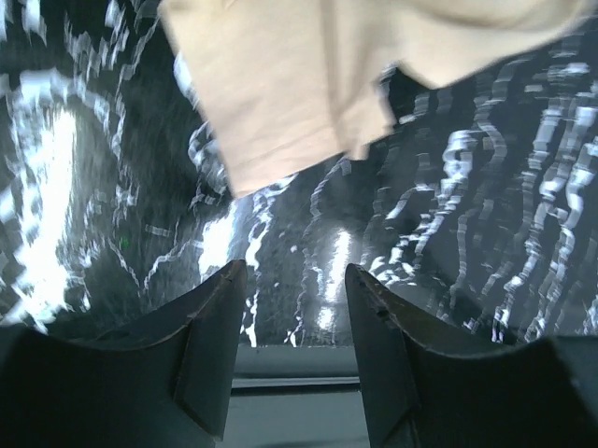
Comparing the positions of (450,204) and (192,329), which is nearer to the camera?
(192,329)

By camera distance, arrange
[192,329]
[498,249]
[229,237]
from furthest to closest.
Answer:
1. [498,249]
2. [229,237]
3. [192,329]

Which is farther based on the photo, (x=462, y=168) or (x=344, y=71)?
(x=462, y=168)

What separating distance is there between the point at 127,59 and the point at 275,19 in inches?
3.65

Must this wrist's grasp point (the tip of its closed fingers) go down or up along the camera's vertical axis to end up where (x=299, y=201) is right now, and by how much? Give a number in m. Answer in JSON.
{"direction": "up", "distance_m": 0.039}

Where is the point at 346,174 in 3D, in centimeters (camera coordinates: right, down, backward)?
(3.5, -4.0, -27.6)

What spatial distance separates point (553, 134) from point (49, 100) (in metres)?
0.411

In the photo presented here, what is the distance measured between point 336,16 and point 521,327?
37.1 centimetres

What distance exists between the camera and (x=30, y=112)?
0.197 meters

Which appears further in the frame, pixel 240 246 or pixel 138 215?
pixel 240 246

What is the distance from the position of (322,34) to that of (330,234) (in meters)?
0.141

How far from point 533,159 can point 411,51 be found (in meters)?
0.174

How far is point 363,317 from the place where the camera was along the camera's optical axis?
0.374 ft

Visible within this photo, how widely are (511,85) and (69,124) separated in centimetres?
34.0

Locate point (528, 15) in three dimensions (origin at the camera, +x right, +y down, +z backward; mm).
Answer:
(175, -163, -276)

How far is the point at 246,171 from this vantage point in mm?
247

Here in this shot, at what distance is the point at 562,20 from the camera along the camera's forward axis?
27.6 cm

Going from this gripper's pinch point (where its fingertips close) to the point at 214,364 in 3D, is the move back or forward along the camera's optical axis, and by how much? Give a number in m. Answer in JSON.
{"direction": "back", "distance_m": 0.049}

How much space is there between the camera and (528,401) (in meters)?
0.038

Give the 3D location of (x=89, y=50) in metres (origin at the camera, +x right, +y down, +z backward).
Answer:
(-0.117, -0.098, -0.200)

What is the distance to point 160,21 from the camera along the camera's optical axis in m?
0.209

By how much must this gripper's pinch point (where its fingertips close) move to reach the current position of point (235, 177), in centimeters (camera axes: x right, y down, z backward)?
(-4.1, -5.3, -9.6)

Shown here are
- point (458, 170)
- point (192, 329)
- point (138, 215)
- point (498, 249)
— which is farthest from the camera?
point (498, 249)

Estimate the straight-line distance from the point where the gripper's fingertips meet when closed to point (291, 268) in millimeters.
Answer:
129

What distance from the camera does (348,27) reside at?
24.0cm

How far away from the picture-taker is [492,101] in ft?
1.021

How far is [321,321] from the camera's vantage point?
300mm
